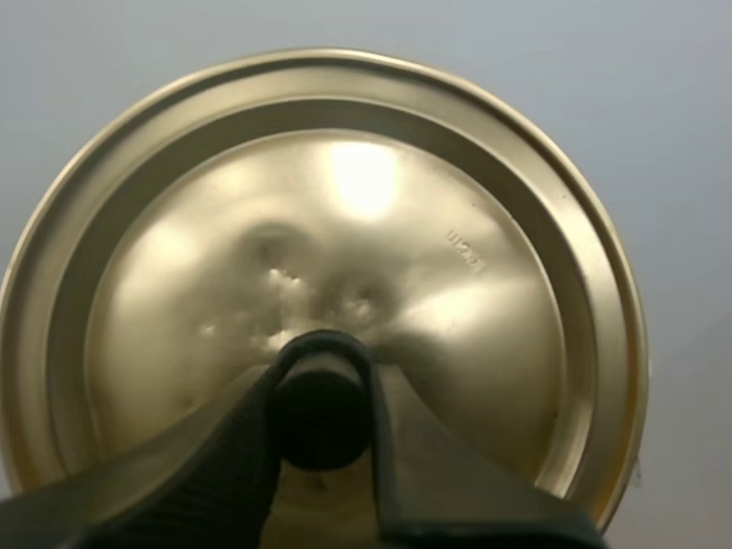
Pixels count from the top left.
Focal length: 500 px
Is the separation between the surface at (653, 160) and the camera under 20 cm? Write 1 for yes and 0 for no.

0

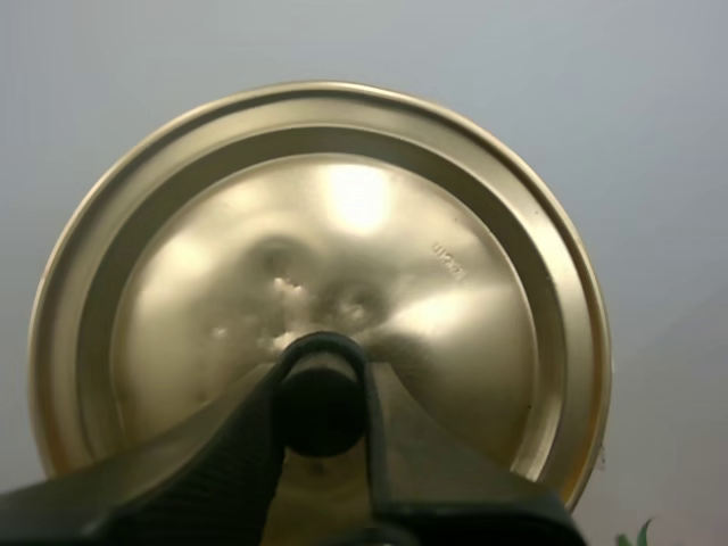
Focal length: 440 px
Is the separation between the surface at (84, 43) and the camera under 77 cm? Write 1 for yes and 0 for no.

1

